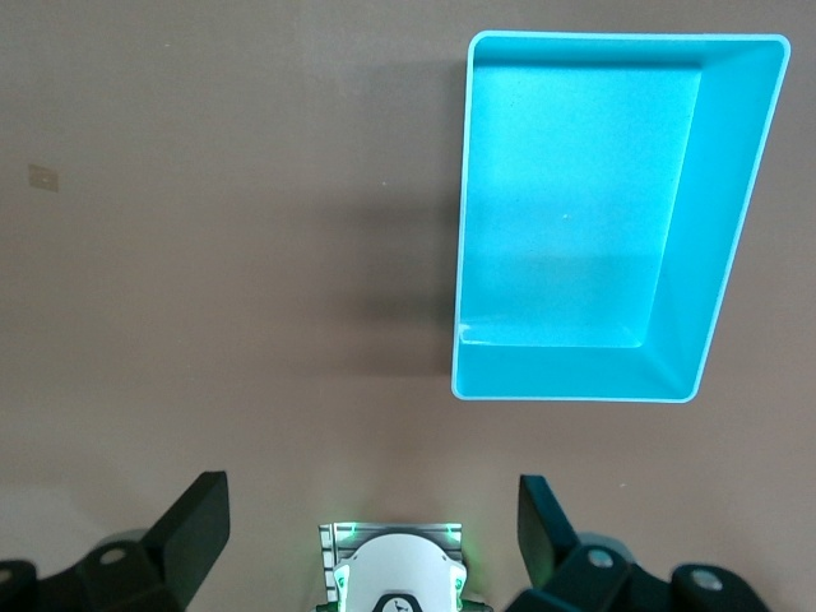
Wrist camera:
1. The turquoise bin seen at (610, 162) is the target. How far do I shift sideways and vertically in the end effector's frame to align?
Right: 21.3 cm and up: 16.6 cm.
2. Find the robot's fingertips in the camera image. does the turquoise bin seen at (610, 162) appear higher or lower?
Higher.
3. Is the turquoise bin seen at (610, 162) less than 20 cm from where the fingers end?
No.
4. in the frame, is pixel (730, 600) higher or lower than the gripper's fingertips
Lower.
